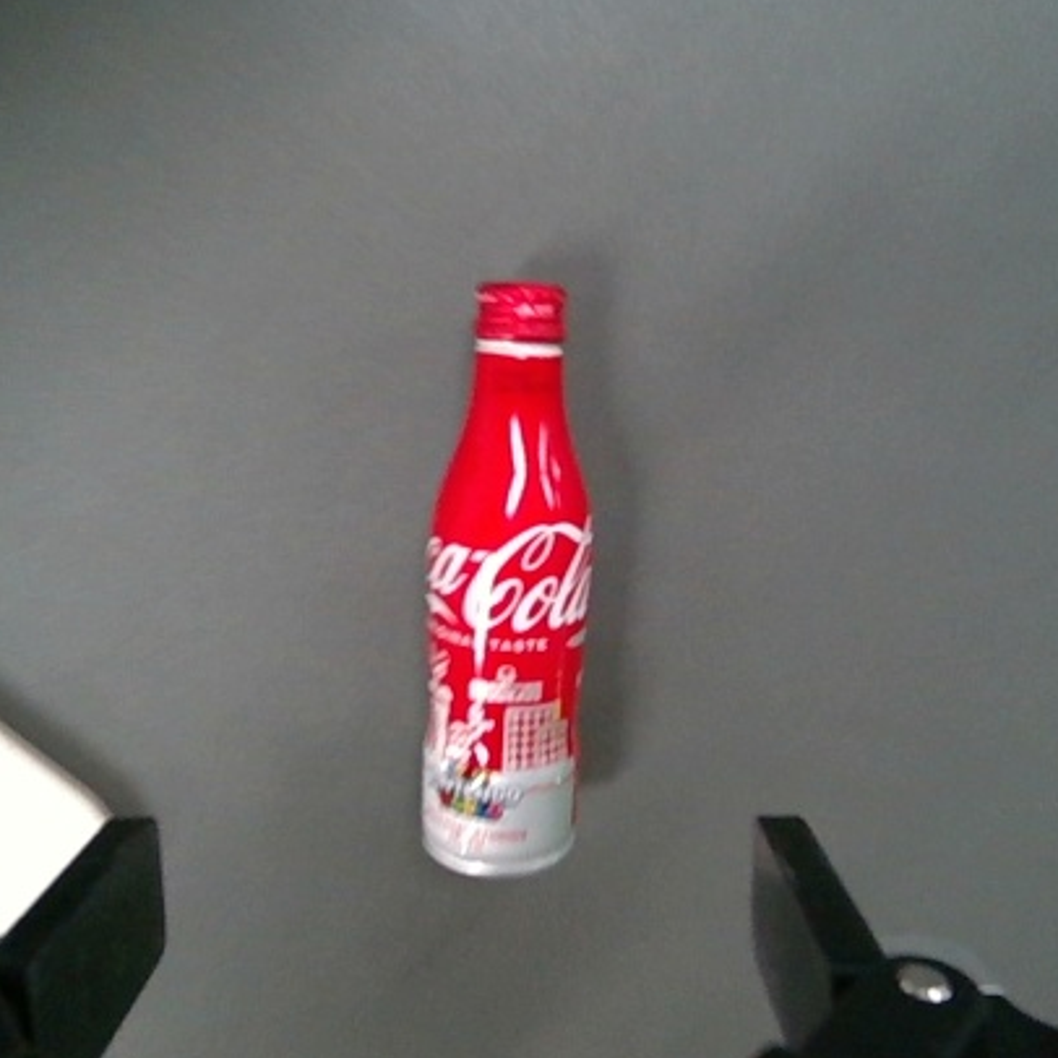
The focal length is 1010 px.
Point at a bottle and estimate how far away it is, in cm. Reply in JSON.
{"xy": [512, 514], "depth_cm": 29.1}
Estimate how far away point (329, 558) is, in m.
0.358
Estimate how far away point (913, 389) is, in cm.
35.1
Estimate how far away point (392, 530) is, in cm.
35.6
